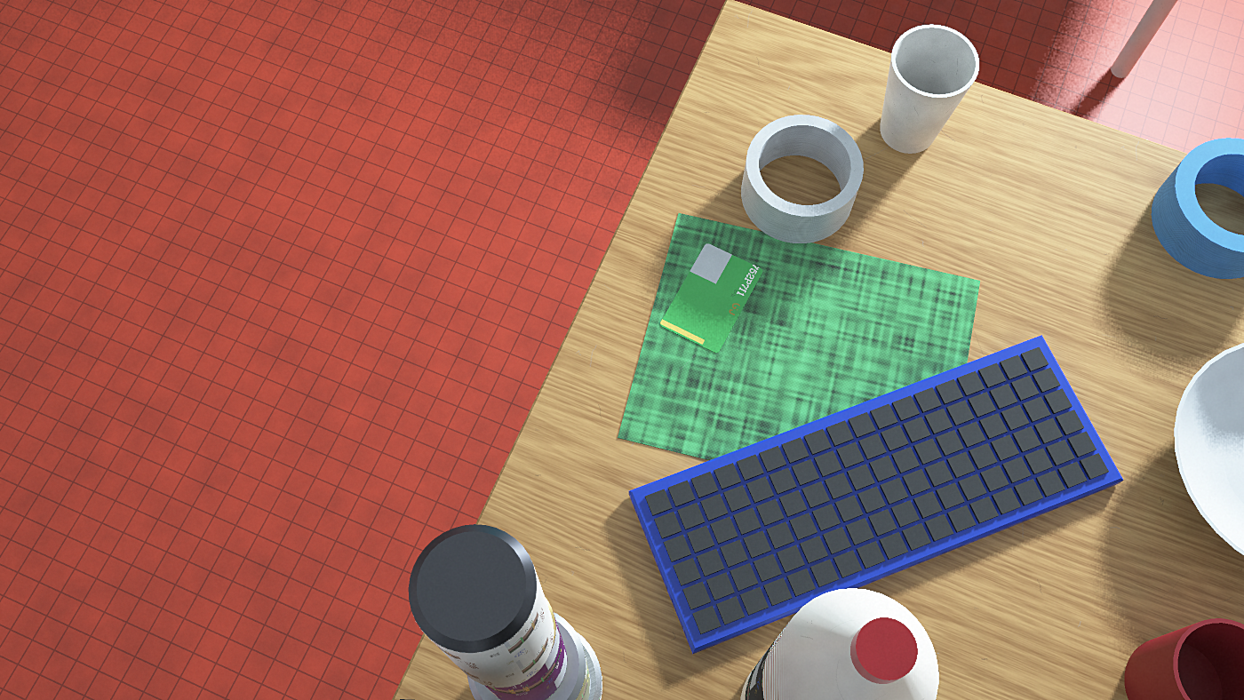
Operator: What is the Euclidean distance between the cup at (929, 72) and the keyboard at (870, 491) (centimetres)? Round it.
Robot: 37
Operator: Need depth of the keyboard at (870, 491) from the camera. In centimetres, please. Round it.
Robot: 91
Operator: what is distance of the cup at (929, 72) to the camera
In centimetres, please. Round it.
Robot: 101
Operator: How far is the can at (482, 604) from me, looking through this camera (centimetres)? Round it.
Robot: 49
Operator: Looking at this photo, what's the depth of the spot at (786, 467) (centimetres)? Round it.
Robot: 92
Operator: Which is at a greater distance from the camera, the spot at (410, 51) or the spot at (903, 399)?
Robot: spot at (410, 51)
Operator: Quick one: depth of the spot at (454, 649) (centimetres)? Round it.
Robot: 48
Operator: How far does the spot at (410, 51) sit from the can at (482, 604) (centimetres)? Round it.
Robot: 147
